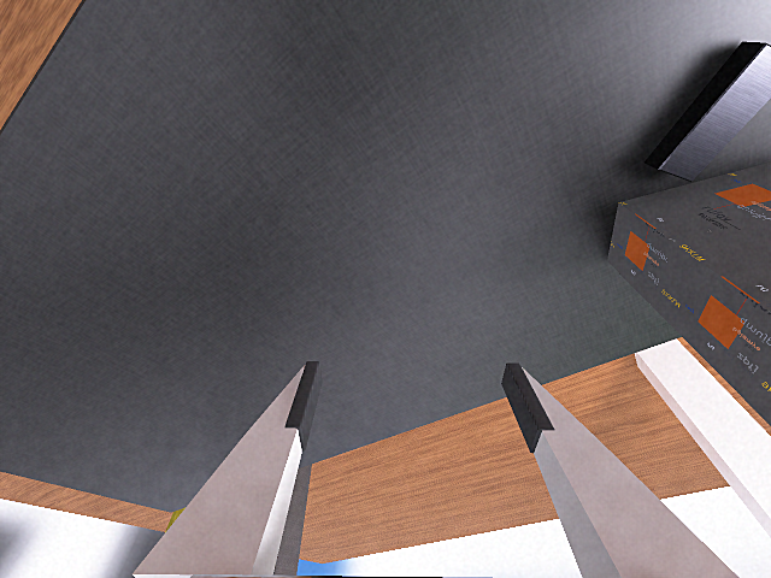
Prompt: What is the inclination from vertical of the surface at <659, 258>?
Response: about 0°

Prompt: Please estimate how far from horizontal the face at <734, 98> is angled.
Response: about 0°

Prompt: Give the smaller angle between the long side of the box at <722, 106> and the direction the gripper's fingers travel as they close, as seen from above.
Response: about 73°

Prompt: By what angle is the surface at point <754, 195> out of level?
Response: about 90°

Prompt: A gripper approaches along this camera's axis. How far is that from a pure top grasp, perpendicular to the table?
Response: about 40°

